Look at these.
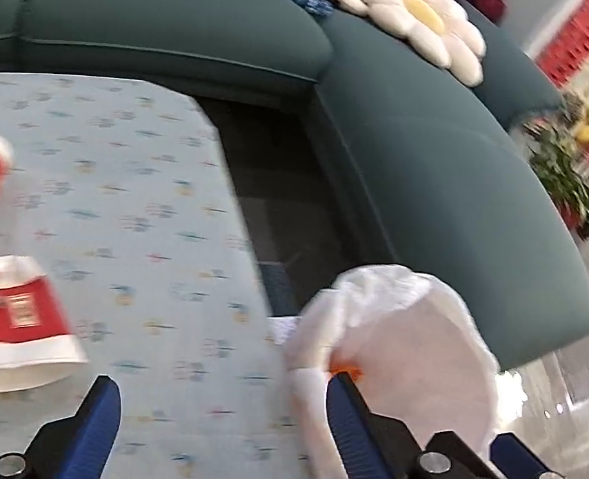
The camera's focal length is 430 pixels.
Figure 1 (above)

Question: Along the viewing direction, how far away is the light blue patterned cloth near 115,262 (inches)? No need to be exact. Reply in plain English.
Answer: It's roughly 13 inches from the lens.

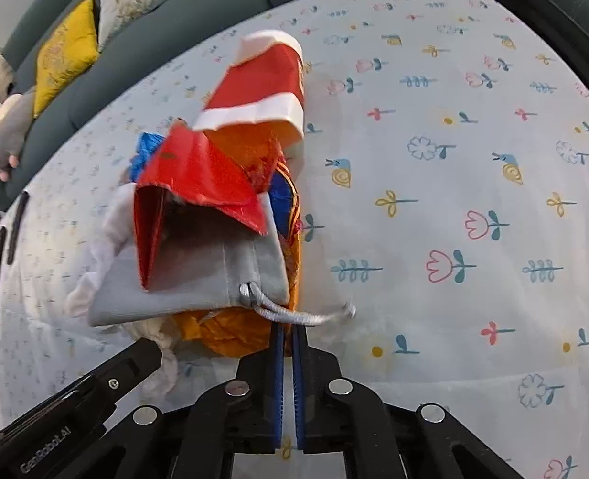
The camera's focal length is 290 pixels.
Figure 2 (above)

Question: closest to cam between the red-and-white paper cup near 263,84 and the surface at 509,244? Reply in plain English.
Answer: Looks like the surface at 509,244.

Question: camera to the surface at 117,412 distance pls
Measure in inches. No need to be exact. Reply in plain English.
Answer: 6 inches, roughly.

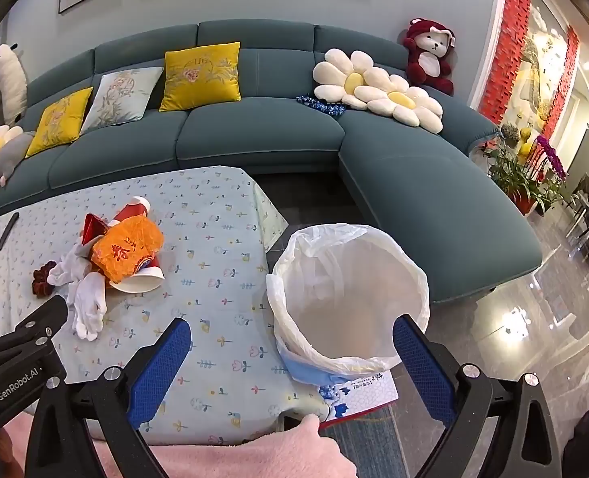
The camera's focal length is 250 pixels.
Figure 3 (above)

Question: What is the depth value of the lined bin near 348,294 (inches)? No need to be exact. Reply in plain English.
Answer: Somewhere near 21 inches.

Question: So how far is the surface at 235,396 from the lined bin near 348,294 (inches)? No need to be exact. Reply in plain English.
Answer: Around 13 inches, point to point.

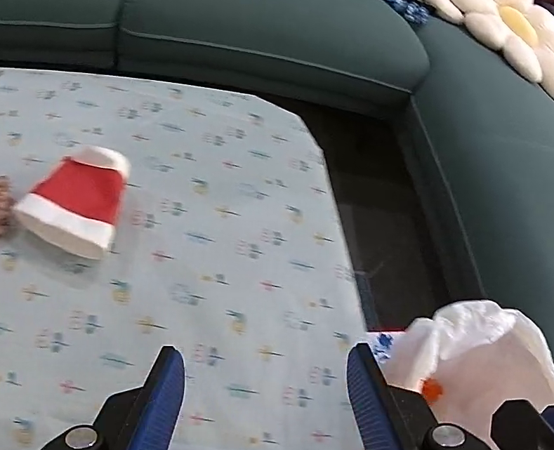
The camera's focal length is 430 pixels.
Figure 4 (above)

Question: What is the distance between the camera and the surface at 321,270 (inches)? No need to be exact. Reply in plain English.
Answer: Close to 16 inches.

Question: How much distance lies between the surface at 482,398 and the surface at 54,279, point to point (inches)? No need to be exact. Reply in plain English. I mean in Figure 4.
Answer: approx 20 inches

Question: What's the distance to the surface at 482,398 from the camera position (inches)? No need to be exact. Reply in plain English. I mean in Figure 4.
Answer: I'd say 19 inches.

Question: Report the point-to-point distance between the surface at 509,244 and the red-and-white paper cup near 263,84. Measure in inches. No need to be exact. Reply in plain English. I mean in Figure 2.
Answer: Looks like 7 inches.

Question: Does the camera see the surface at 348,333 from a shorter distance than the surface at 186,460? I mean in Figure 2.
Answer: no

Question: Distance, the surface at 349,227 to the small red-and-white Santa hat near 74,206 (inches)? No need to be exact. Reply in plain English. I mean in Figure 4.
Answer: My estimate is 33 inches.

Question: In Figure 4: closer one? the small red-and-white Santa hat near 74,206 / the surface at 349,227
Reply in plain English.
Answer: The small red-and-white Santa hat near 74,206, by the look of it.

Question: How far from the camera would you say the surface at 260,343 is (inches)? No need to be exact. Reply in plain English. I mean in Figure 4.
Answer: Estimated at 14 inches.

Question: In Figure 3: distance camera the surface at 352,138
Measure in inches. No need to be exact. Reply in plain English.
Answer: About 38 inches.

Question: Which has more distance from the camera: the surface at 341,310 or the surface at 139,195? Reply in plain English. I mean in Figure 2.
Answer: I'd go with the surface at 341,310.

